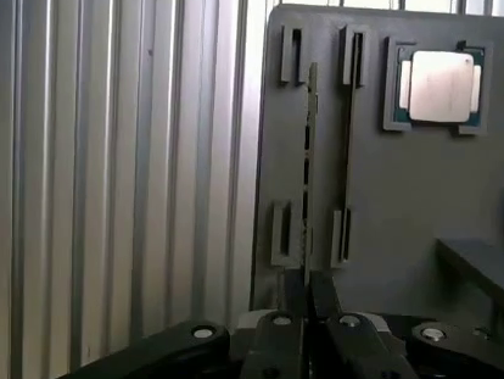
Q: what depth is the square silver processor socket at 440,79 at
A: 288 millimetres
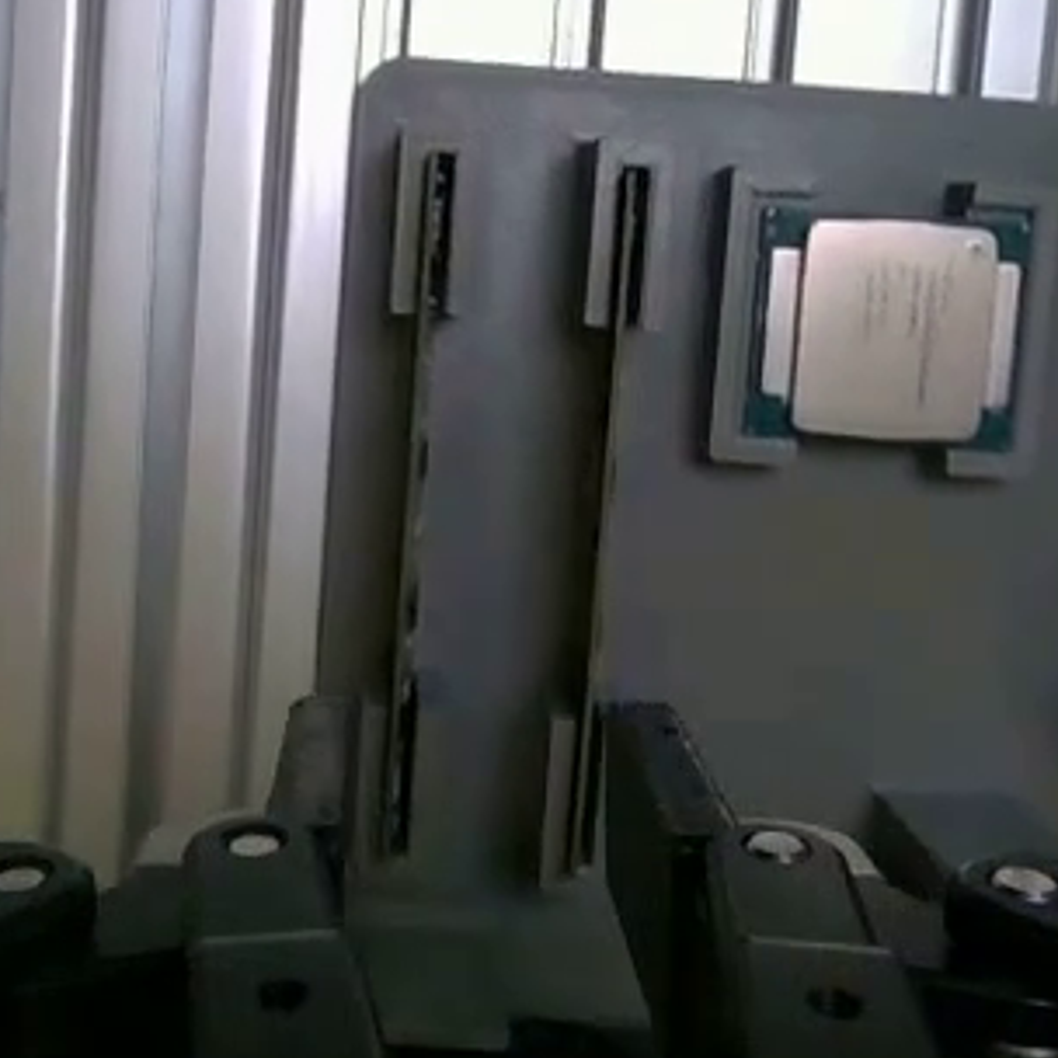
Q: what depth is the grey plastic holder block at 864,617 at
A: 281 millimetres
